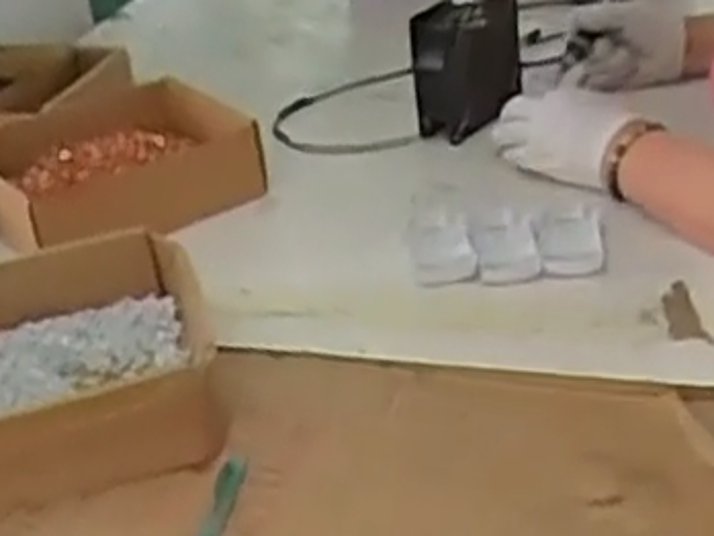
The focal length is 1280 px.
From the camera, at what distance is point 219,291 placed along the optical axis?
36.27 inches

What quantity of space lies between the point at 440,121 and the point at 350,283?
0.241 m

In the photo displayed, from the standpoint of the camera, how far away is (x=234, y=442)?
77.4 centimetres

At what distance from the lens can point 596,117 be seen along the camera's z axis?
0.997 metres

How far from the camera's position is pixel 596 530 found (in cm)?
70.0

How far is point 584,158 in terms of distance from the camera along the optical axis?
97.7cm

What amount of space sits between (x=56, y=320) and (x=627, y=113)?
461 mm

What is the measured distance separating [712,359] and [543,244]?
16.8 centimetres

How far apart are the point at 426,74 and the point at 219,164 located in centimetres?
19.6

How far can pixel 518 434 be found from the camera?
772mm

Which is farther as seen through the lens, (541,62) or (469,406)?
(541,62)

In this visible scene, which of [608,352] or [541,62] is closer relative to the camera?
[608,352]

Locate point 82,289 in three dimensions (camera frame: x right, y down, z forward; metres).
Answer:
(-0.188, 0.015, 0.887)

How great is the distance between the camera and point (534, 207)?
0.966 meters

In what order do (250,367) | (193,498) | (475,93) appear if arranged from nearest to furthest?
(193,498), (250,367), (475,93)

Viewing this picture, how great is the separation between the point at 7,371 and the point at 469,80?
0.456 meters

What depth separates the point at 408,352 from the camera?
0.845 metres

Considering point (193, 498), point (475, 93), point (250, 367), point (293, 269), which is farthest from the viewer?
point (475, 93)

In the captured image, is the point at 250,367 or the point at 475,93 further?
the point at 475,93

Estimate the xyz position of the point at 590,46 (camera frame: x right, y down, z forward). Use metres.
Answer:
(0.201, -0.191, 1.089)

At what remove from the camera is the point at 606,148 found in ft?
3.173

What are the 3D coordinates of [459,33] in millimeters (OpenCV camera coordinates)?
(85, -194, 1047)

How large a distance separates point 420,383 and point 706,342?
0.607 feet
